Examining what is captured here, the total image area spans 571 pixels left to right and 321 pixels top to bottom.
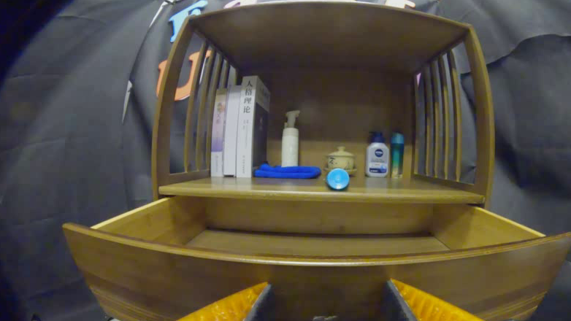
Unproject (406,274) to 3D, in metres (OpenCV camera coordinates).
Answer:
(0.077, 0.085, 0.121)

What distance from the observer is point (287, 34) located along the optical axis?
0.475 meters

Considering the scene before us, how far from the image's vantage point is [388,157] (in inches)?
23.80

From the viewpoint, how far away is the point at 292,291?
13.2 cm

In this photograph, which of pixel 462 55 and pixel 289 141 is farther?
pixel 462 55

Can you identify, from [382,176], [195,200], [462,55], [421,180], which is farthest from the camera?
[462,55]

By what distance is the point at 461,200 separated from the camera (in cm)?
27.9

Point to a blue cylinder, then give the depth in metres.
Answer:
(337, 179), 0.329 metres

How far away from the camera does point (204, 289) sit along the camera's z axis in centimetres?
14.1

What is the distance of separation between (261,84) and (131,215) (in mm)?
457

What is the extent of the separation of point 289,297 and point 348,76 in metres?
0.691

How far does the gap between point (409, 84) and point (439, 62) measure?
0.204 metres

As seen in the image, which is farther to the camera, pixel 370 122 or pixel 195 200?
pixel 370 122

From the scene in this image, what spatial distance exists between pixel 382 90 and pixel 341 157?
28.9 cm

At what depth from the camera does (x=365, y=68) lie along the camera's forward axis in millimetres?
637

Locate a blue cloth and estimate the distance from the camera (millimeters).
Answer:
[287,171], 530 millimeters

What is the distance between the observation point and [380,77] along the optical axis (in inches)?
25.49

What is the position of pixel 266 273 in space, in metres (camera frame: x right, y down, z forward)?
(-0.015, 0.081, 0.135)

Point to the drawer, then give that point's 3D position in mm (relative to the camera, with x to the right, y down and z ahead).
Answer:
[162, 278], at (-106, 100, 147)

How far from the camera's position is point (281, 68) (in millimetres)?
689
